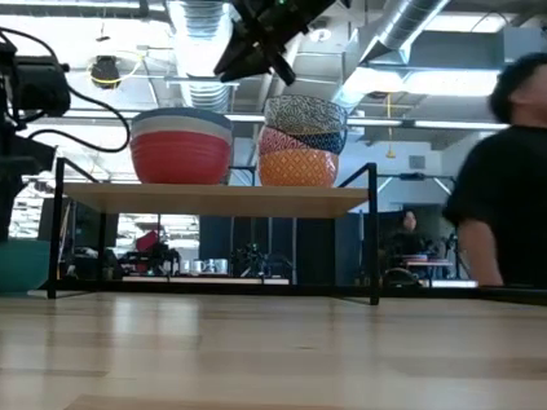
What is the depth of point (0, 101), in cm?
51.0
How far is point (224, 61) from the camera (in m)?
0.63
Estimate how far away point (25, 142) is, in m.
0.53
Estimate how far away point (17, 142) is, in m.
0.52
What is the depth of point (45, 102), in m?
0.54
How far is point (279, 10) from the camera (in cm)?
59.2
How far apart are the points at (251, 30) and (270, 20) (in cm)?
3.5
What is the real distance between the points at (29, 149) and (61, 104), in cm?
7.4
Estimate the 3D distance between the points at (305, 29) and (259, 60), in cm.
7.9
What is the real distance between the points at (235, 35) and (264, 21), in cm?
4.6
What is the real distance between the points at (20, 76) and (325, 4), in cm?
42.0
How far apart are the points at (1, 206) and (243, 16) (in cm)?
39.0
